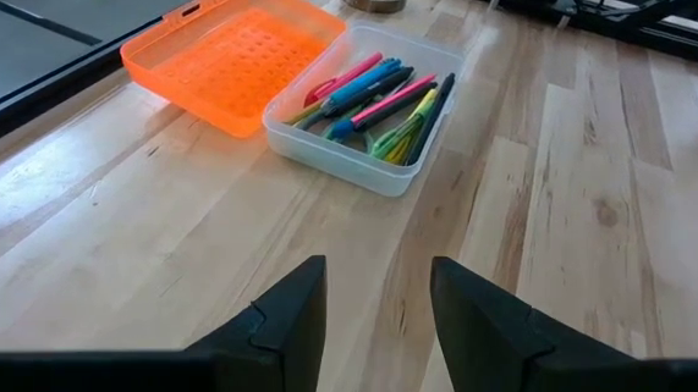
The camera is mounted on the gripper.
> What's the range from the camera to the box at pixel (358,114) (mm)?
roughly 356 millimetres
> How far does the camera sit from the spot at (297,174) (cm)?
roughly 32.6 centimetres
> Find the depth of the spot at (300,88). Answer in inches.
roughly 14.3 inches
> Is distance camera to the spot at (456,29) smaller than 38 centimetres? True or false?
false
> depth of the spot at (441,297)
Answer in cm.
roughly 9.4 centimetres
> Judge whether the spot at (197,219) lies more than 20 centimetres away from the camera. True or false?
true
